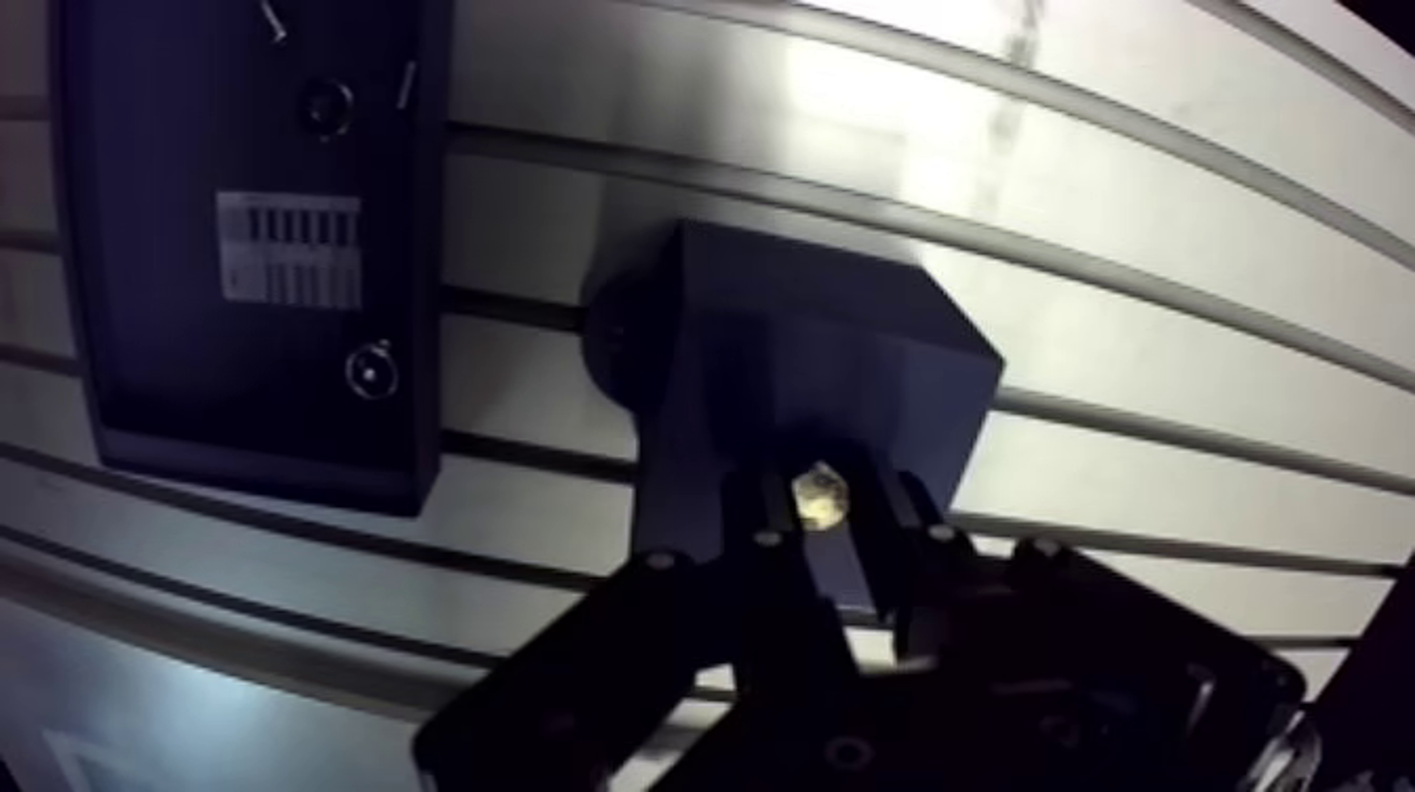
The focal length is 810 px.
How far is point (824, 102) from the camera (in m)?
0.211
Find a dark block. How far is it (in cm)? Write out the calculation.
Pixel: (822, 352)
Edge pixels: (657, 384), (975, 435)
Span in the image = √((975 - 657)² + (435 - 384)²) = 322 px
True span ≈ 7.4 cm
Depth = focal length × true span / span in the image = 810 × 7.4 / 322 = 18.6 cm
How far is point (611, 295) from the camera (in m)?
0.231
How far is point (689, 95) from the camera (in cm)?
21.0
